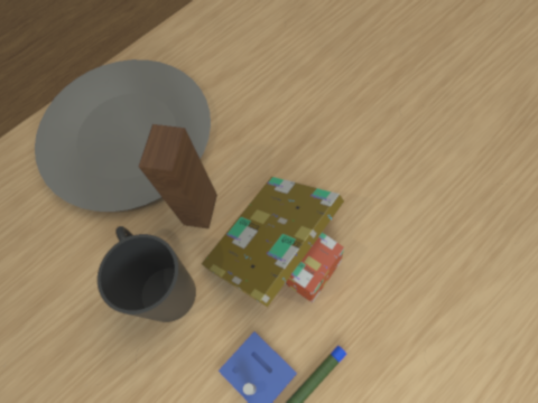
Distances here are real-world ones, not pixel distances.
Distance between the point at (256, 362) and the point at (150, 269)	17.3 cm
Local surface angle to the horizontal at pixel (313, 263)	0 degrees
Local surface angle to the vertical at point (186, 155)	0 degrees
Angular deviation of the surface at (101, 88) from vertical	75 degrees
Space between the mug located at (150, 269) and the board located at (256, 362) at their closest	7.8 cm
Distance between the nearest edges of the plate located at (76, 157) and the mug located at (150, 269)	5.6 cm
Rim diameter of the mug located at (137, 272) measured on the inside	7.8 cm
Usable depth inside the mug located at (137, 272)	10.2 cm
